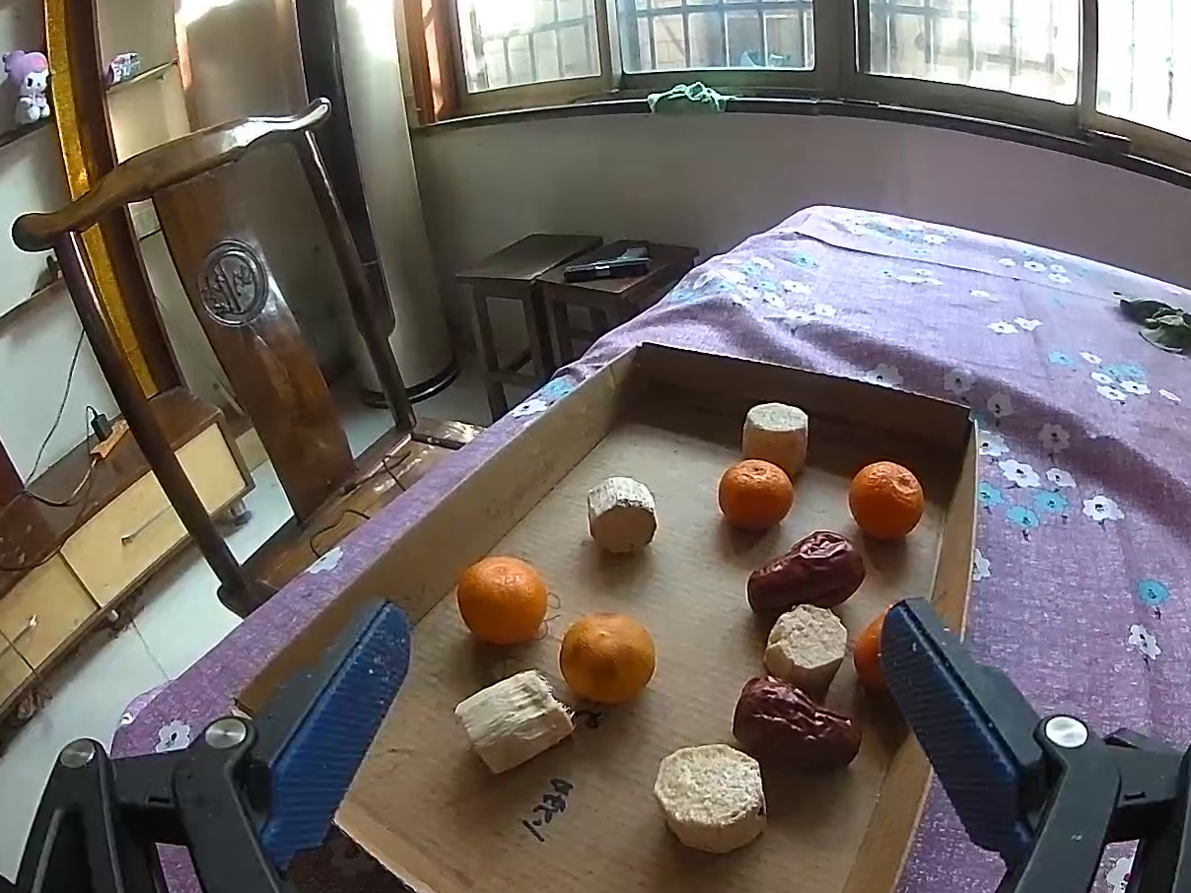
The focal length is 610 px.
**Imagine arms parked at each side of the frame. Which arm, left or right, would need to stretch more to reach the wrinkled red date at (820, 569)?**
left

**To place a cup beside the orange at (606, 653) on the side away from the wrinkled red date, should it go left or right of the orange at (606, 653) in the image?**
left

